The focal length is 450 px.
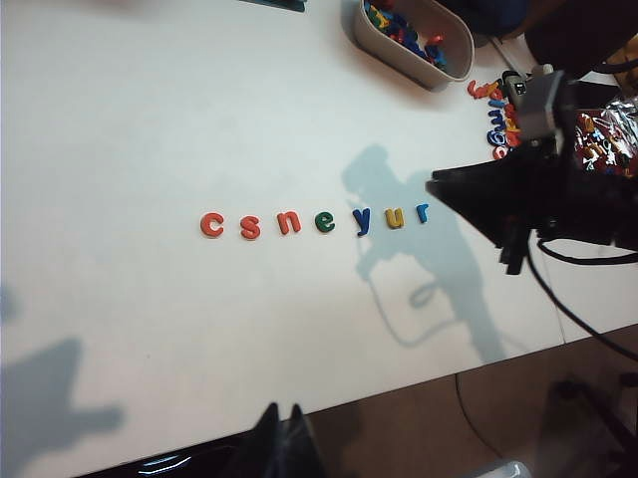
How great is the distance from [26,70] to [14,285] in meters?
0.20

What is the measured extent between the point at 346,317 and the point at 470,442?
47.61 inches

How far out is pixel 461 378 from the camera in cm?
152.7

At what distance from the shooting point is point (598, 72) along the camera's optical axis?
861 mm

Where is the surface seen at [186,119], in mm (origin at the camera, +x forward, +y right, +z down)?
(475, -147, -126)

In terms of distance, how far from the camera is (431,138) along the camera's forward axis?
640 mm

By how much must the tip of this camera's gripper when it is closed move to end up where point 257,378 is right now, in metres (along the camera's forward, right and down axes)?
(0.349, -0.059, 0.098)

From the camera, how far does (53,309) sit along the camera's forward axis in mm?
379

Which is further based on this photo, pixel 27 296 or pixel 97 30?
pixel 97 30

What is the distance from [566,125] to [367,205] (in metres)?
0.26

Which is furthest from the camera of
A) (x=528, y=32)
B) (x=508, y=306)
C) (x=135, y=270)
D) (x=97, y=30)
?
(x=528, y=32)

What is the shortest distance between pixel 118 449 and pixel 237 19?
467 mm

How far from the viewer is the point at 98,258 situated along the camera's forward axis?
0.40m

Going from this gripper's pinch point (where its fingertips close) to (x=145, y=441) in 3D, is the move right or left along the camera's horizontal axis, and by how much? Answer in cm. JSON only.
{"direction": "left", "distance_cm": 14.6}

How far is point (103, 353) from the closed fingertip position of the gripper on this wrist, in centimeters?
35.0

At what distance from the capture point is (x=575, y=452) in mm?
1689

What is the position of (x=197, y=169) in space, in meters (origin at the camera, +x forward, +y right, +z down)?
(0.467, -0.134, -0.073)

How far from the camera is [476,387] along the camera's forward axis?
5.065 ft

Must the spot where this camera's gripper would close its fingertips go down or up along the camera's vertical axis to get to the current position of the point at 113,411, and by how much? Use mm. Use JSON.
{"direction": "down", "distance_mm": 106}

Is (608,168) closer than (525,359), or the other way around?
(608,168)

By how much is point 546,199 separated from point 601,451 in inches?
73.23

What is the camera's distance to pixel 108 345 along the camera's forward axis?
391 millimetres

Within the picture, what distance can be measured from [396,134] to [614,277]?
0.47 metres

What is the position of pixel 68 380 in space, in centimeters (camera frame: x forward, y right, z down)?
(37.2, -21.2, 11.5)

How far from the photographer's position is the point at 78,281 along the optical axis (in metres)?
0.39

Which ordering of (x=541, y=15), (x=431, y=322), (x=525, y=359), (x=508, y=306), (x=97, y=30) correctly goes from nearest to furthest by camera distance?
(x=97, y=30) < (x=431, y=322) < (x=508, y=306) < (x=541, y=15) < (x=525, y=359)
